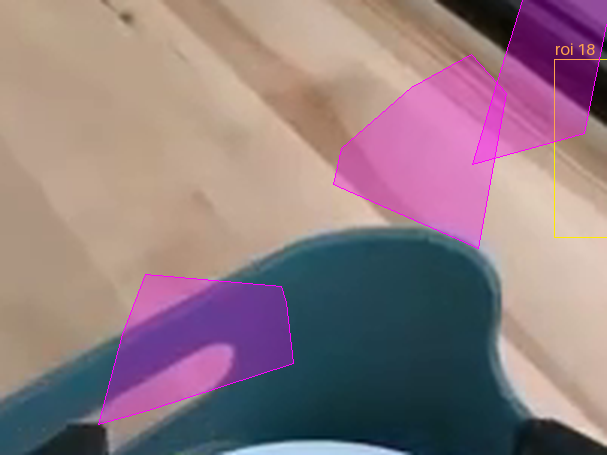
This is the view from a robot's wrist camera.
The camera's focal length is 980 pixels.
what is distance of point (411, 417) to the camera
221 mm, roughly.

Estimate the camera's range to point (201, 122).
Somewhere near 351 mm.

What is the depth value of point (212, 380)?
204 mm, roughly.

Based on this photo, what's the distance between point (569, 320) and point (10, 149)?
Around 191 mm.

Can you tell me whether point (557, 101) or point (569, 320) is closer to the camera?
Point (569, 320), by the look of it.

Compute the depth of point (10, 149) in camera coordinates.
About 335 mm.

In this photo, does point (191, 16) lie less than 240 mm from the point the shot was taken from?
No

